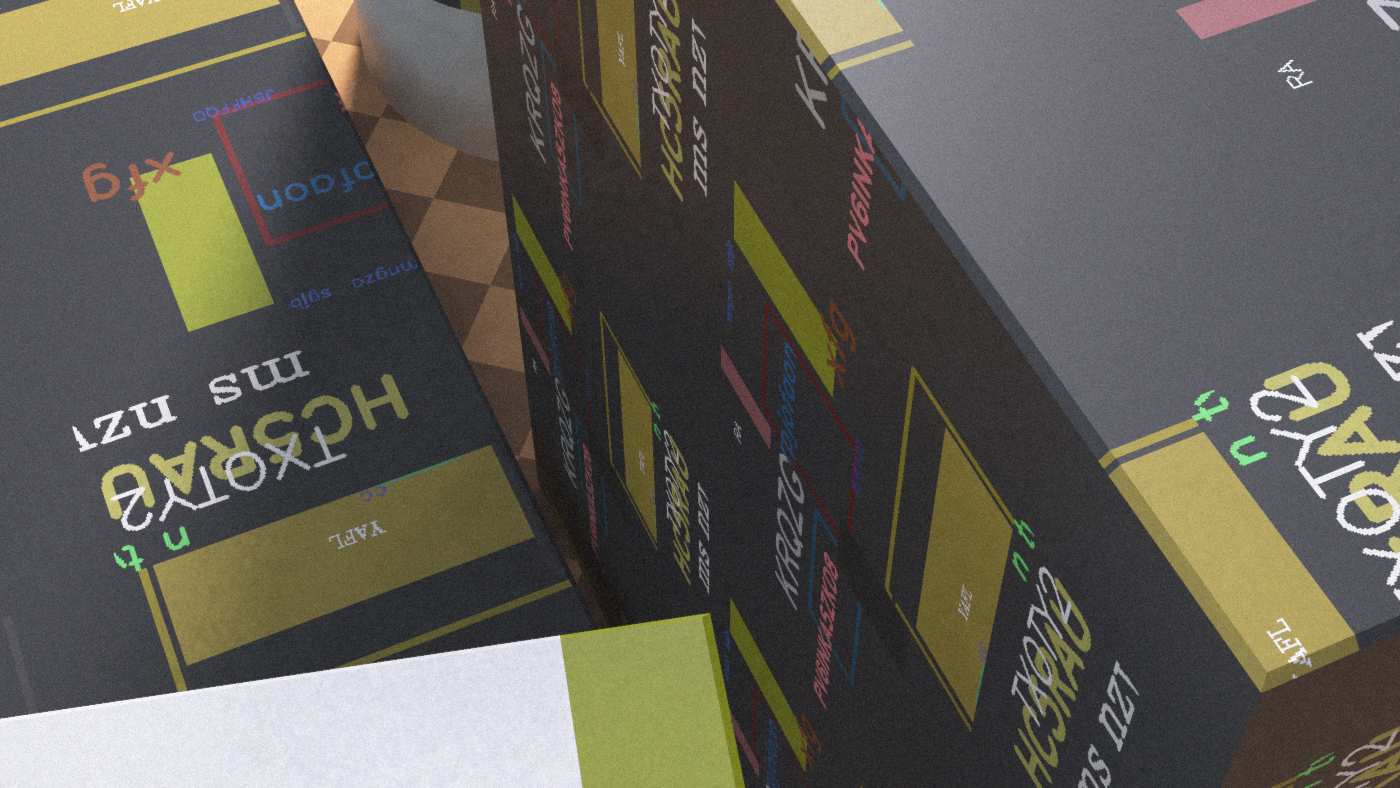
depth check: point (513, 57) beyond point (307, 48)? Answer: No
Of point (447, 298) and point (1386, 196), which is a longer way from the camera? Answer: point (447, 298)
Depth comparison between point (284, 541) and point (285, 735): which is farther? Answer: point (284, 541)
